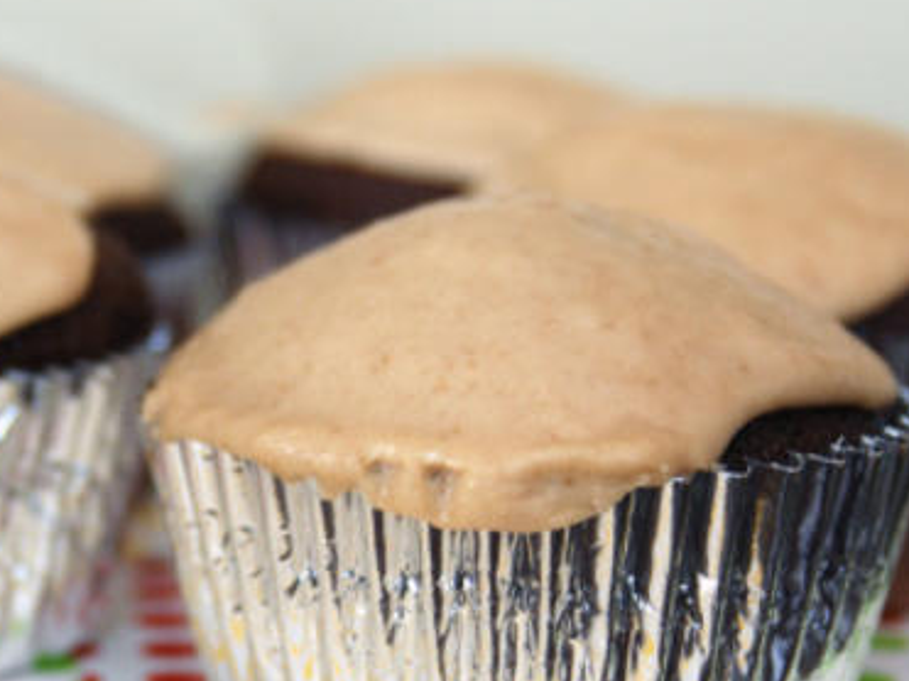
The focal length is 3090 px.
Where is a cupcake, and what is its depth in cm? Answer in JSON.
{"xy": [532, 515], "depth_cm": 26.7}
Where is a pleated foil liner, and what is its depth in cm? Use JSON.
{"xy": [542, 625], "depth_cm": 27.4}
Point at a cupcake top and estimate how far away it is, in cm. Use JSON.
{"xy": [503, 366], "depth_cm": 27.4}
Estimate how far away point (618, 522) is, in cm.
27.1
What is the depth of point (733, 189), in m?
0.347
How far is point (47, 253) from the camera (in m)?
0.316
